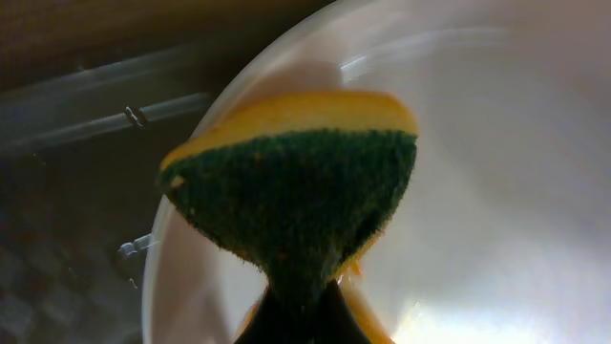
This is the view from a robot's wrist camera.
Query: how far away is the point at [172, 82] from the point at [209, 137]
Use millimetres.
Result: Looks like 40mm.
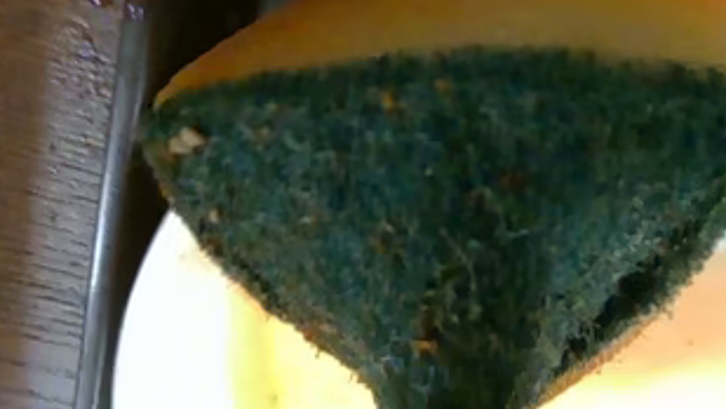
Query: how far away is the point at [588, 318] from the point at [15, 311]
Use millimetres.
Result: Looks like 120mm.
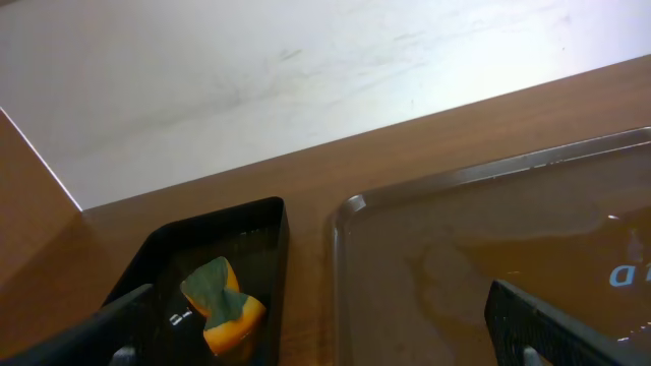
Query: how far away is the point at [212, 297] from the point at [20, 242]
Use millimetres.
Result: Looks like 486mm.
